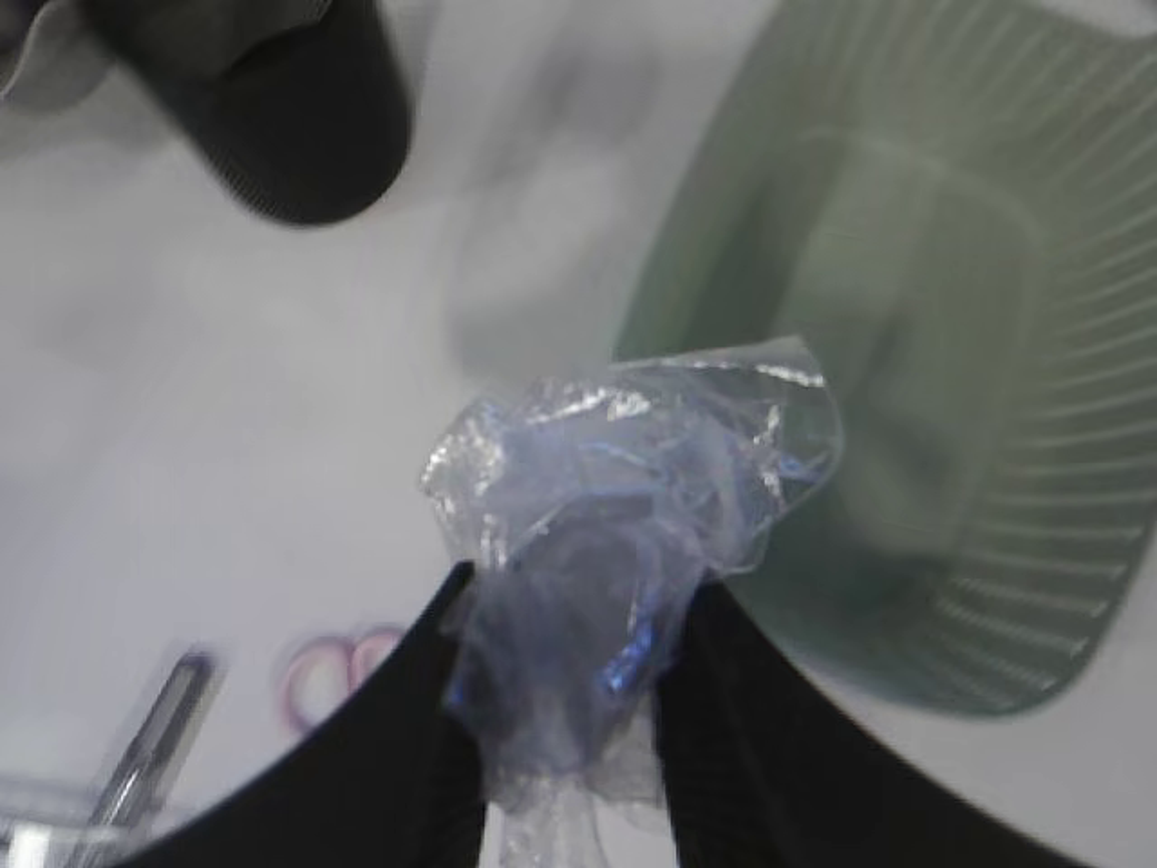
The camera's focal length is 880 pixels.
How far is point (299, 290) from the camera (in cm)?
34.0
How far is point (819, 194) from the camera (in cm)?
33.8
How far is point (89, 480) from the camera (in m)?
0.329
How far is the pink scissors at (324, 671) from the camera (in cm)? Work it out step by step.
Actual size ≈ 4.2 cm
Edges: (282, 710), (374, 626)
Size in the image = √((374 - 282)² + (710 - 626)²) = 125 px
Depth = focal length · actual size / size in the image = 880 · 4.2 / 125 = 29.6 cm
